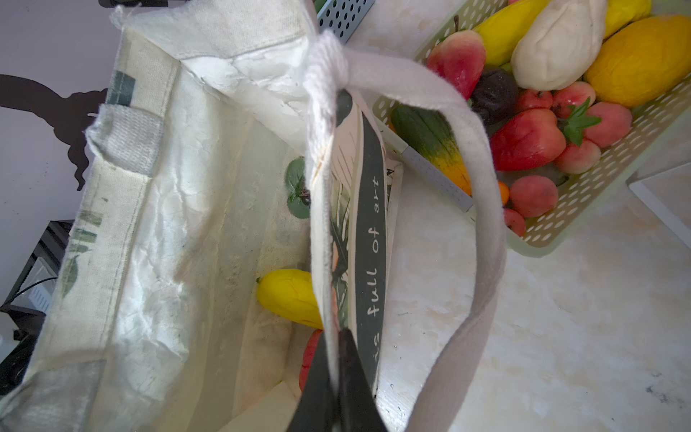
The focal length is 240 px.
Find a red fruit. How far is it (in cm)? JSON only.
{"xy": [457, 57], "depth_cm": 23.8}
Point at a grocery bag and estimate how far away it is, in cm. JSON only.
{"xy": [162, 348], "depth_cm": 17.4}
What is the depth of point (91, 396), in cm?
14.8
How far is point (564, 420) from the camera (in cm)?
23.6
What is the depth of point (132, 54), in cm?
14.3
